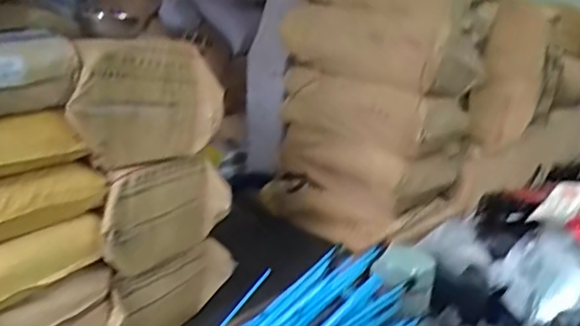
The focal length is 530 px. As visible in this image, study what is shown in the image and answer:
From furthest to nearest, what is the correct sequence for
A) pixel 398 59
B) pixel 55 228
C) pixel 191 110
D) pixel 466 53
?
pixel 398 59 → pixel 466 53 → pixel 191 110 → pixel 55 228

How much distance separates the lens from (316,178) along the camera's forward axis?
7.517ft

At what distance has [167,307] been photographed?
1.652m

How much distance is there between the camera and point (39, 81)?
114.4 cm

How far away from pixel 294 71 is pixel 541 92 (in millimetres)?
1093

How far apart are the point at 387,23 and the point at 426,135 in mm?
518

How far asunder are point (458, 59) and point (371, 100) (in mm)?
355

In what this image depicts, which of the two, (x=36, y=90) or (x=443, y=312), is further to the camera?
(x=36, y=90)

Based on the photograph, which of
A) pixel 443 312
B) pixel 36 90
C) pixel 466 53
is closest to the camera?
pixel 443 312

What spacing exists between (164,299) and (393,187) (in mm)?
960

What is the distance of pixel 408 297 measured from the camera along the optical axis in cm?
53.4

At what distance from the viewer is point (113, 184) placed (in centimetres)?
138.5

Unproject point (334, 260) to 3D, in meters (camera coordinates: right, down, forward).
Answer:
(0.042, 0.093, 0.505)

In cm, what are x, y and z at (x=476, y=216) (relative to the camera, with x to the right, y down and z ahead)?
(27.1, 7.8, 76.9)

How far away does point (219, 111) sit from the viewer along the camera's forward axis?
149.8cm

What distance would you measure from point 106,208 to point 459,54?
134.9 cm

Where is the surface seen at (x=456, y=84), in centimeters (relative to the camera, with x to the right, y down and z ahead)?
(63.8, -30.1, 202.0)

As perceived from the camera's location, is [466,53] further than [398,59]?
No

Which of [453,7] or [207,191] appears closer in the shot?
[207,191]

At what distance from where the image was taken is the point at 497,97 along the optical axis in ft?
7.594

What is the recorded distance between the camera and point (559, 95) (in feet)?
8.248

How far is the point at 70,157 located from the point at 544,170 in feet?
3.515

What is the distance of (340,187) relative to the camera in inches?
88.19
